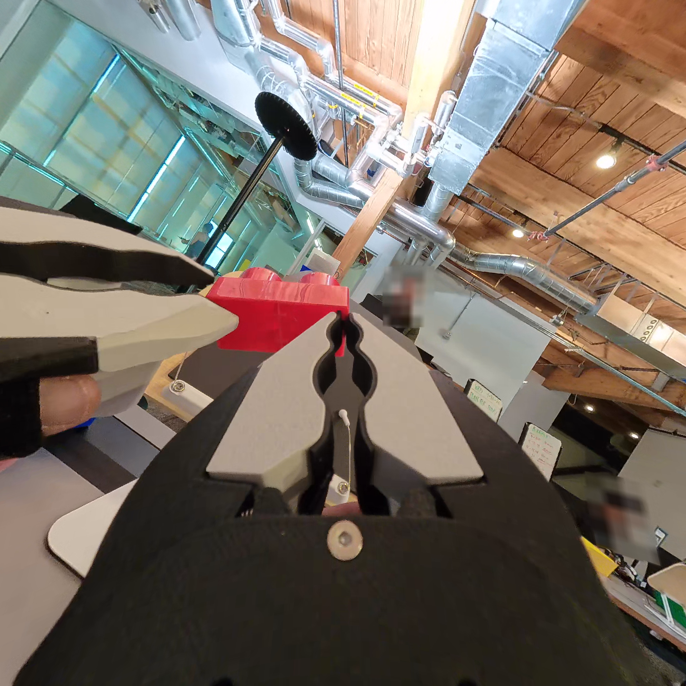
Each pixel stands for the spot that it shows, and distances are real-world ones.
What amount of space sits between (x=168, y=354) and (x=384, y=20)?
11.565 ft

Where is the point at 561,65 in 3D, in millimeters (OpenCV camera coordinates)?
(1497, -1901, 1972)

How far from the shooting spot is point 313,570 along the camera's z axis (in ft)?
0.151

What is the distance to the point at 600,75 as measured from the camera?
6.236ft

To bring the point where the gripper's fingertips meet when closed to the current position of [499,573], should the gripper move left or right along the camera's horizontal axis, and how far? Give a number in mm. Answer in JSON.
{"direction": "right", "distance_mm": 25}

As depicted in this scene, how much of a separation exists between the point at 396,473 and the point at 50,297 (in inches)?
4.49

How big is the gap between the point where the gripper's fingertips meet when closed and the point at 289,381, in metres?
0.070

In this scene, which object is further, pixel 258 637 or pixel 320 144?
pixel 320 144

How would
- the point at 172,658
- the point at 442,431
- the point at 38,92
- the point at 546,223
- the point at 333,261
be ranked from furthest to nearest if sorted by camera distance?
the point at 38,92
the point at 546,223
the point at 333,261
the point at 442,431
the point at 172,658

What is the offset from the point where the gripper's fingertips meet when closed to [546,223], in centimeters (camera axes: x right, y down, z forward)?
(193.5, -112.2, 258.5)

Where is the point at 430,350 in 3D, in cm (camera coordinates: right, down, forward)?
(137.2, 11.5, 451.9)

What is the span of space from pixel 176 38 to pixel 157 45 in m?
0.218

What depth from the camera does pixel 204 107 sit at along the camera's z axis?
3819mm

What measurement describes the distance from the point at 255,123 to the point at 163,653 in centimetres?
371.0

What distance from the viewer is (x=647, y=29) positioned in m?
1.470

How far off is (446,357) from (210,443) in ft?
15.508

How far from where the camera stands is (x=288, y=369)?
0.311 feet

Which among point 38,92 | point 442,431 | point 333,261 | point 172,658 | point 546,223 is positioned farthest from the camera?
point 38,92

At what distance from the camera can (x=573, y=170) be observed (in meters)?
2.557

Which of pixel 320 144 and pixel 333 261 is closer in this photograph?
pixel 333 261

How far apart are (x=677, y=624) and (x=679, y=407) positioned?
370.4 cm

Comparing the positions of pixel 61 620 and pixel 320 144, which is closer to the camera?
pixel 61 620

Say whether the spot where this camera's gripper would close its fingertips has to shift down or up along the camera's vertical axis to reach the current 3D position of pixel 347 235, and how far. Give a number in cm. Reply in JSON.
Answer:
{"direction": "up", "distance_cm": 101.0}

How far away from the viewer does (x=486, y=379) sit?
4451mm

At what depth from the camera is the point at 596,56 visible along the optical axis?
155.4 centimetres

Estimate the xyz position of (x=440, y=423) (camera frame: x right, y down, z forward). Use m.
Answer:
(0.026, 0.021, 0.076)

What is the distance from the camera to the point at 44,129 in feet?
12.444
